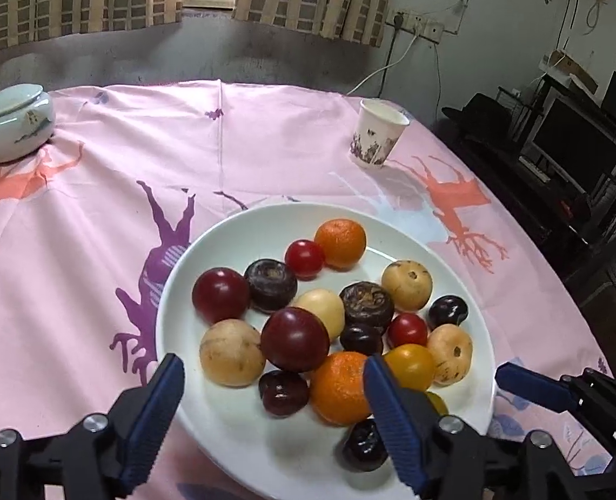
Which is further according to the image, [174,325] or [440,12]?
[440,12]

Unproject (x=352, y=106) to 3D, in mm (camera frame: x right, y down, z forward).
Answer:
(92, -285, 612)

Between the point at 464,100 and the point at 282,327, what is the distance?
1.441 meters

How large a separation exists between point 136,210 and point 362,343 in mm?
239

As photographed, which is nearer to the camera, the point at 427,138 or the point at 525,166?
the point at 427,138

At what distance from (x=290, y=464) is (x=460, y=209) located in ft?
1.266

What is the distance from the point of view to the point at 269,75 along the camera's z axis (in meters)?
1.006

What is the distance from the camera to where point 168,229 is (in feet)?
0.931

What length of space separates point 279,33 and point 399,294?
99.0cm

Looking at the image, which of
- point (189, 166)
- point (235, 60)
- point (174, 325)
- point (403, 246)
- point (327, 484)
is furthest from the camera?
point (235, 60)

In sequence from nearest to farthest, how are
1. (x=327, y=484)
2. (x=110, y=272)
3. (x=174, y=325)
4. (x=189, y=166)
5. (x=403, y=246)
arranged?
(x=327, y=484), (x=174, y=325), (x=110, y=272), (x=403, y=246), (x=189, y=166)

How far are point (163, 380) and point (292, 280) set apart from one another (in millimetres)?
157

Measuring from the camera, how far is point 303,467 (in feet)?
0.545

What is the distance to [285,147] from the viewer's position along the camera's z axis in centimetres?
44.2

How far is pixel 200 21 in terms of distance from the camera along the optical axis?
31.66 inches

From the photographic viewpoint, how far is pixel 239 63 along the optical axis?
0.947 meters

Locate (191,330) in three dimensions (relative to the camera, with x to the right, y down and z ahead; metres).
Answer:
(-0.077, 0.053, 0.206)

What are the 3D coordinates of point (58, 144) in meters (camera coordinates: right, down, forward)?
(-0.343, -0.157, 0.351)

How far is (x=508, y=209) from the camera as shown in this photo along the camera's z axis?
3.111ft

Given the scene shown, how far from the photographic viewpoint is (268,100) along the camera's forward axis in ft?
1.788

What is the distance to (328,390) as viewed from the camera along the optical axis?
17.7 cm

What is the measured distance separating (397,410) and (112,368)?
18.4 centimetres
